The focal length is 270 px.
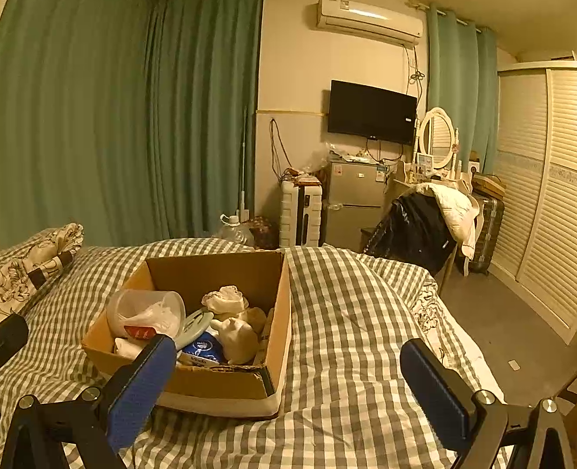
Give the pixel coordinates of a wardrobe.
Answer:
(561, 185)

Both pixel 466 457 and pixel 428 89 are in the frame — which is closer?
pixel 466 457

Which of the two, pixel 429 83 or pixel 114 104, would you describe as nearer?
pixel 114 104

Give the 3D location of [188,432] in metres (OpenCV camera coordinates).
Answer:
(-0.119, 0.230, 0.237)

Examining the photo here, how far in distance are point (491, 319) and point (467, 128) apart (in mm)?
1636

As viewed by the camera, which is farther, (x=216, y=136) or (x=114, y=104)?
(x=216, y=136)

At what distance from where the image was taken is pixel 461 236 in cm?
98.3

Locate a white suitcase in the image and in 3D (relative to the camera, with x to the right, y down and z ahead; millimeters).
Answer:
(300,220), at (84, -95, 1820)

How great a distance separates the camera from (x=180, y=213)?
2.231 m

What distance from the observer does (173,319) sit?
28.3 cm

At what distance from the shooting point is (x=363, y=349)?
307mm

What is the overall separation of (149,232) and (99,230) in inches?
31.31

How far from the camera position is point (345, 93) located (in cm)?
186.5

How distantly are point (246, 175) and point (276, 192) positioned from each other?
0.283 m

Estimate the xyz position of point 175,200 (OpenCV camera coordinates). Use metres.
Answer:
(-0.982, -0.308, 2.199)

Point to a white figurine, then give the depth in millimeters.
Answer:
(239,338), 298 millimeters

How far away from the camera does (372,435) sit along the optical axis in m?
0.185

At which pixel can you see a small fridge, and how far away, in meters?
(351, 203), 1.846 meters

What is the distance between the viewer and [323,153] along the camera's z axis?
2077mm

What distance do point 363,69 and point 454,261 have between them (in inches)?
73.13

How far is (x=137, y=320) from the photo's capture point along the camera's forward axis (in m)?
0.265

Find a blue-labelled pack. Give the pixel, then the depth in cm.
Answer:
[202, 349], 29.6 cm
